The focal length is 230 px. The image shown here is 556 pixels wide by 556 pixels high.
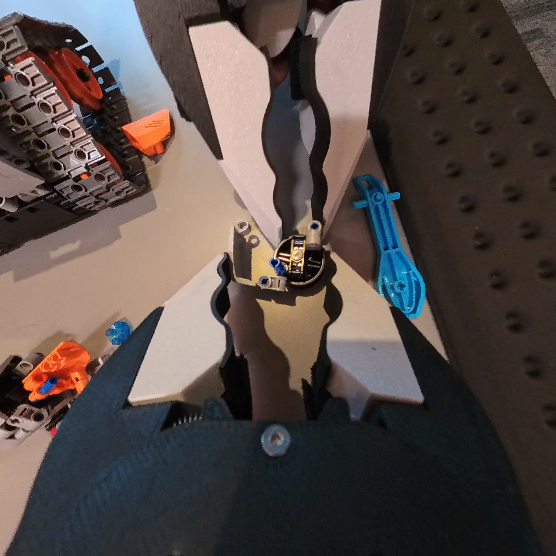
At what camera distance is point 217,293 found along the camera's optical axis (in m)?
0.098

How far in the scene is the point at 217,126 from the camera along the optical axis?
0.310 ft

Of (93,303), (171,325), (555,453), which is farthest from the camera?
(93,303)

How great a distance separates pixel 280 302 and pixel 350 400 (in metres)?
0.091

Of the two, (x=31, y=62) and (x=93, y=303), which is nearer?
(x=31, y=62)

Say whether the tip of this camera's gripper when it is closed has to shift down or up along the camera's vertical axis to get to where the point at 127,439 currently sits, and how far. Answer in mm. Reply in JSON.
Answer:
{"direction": "down", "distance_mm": 52}

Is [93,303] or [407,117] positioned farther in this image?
[93,303]

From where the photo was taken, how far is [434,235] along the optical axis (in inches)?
5.23

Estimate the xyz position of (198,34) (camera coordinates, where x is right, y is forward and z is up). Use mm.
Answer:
(-26, 78, 81)

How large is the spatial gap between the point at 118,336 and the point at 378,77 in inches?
7.92

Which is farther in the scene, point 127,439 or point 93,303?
point 93,303

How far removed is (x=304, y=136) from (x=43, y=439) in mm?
265

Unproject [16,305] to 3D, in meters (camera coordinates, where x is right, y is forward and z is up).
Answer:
(-0.197, 0.176, -0.021)

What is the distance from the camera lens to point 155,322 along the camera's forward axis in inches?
3.29

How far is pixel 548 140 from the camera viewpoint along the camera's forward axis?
5.10 inches

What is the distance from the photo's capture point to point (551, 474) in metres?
0.105

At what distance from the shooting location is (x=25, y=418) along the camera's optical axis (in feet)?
0.420

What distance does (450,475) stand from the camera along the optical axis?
45 millimetres

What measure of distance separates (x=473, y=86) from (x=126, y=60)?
26.9 centimetres

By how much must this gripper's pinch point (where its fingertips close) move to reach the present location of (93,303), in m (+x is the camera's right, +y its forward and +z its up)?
(-0.134, 0.017, -0.034)

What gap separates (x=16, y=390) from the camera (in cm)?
13.4

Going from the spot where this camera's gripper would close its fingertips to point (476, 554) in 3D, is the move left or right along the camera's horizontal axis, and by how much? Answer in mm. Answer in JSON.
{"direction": "right", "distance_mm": 31}

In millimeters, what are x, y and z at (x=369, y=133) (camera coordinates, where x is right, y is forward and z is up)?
(65, 165, 102)

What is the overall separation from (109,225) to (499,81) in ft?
0.901

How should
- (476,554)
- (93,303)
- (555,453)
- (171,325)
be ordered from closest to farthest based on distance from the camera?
(476,554) → (171,325) → (555,453) → (93,303)

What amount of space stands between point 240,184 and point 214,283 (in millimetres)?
49

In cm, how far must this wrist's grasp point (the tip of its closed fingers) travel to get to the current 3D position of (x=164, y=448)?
11.8
